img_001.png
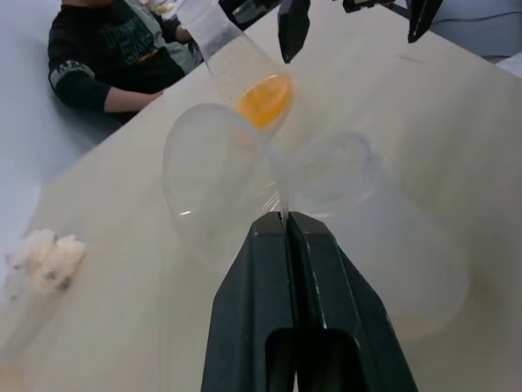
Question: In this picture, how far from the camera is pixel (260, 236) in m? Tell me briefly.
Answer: Looks like 0.073 meters.

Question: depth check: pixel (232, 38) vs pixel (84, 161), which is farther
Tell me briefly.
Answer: That would be pixel (84, 161).

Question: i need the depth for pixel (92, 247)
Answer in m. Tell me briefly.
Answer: Somewhere near 0.520 meters.

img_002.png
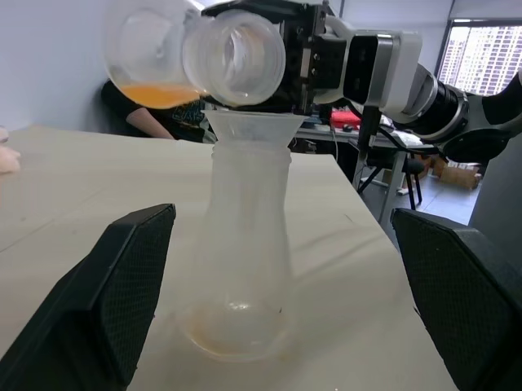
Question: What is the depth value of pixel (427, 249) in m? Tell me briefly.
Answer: That's 0.082 meters.

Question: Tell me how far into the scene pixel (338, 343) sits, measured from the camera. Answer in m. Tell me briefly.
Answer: I'd estimate 0.232 meters.

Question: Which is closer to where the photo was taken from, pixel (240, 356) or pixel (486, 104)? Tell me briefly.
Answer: It's pixel (240, 356).

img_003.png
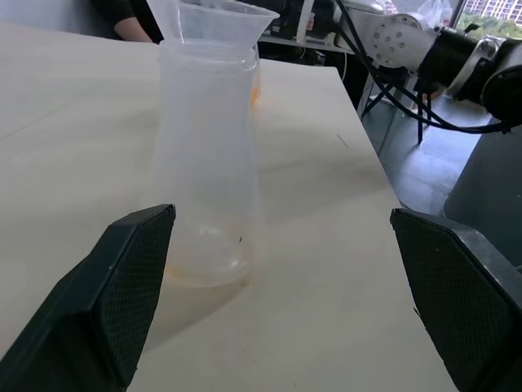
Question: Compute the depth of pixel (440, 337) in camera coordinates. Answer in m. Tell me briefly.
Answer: Somewhere near 0.076 meters.

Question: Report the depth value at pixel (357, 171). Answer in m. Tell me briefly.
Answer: Approximately 0.359 meters.

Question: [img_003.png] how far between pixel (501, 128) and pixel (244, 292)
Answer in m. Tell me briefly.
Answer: approx 0.316 meters

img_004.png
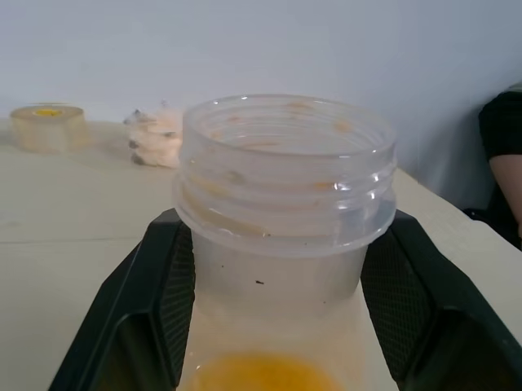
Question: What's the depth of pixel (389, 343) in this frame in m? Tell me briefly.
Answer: Roughly 0.070 meters from the viewpoint.

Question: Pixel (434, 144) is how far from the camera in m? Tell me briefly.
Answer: Looks like 0.862 meters.

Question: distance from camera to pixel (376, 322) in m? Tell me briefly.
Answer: 0.076 meters from the camera.

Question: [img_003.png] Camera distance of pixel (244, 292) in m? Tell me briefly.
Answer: 0.202 meters or so.

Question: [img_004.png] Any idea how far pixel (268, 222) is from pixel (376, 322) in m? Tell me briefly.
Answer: My estimate is 0.038 meters.

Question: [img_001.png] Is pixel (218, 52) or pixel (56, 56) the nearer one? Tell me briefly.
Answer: Pixel (218, 52) is closer to the camera.

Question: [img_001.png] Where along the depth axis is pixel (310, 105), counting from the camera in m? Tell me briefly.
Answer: Somewhere near 0.426 meters.

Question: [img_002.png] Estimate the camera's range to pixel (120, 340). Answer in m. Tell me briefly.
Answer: 0.064 meters from the camera.

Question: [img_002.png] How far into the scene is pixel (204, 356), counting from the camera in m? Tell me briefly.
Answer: Pixel (204, 356) sits about 0.207 meters away.

